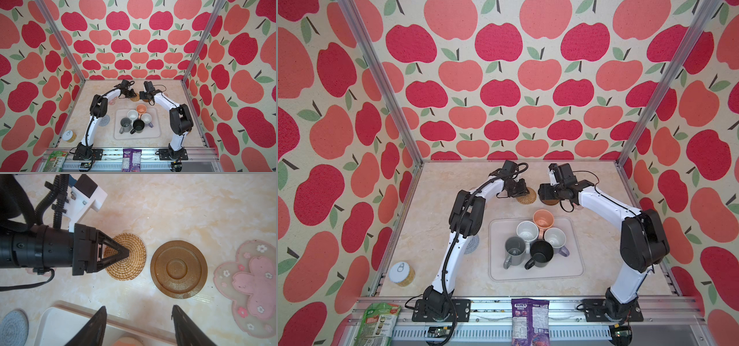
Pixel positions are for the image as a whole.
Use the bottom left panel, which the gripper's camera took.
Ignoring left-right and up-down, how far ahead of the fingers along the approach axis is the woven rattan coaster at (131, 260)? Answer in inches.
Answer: Roughly 5.3 inches.
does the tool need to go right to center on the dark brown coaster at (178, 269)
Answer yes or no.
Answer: Yes.
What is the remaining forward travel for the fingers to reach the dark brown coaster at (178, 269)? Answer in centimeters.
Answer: Roughly 10.5 centimeters.
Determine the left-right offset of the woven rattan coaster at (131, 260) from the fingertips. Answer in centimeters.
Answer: Left: 1.8 centimeters.
